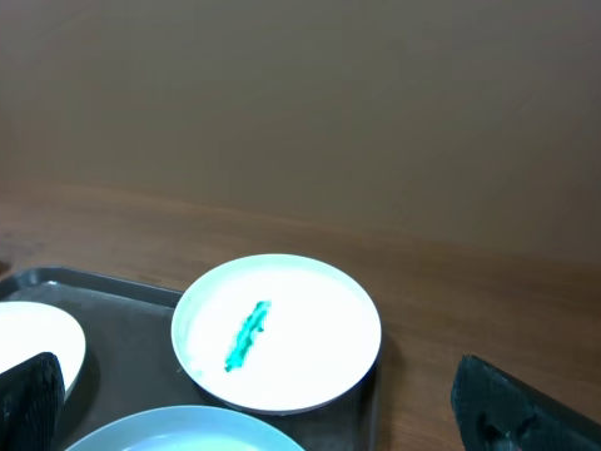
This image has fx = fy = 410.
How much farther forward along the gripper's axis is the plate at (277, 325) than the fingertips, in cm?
24.5 cm.
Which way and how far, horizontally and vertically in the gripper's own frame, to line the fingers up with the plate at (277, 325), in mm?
Right by 17 mm, then down by 181 mm.
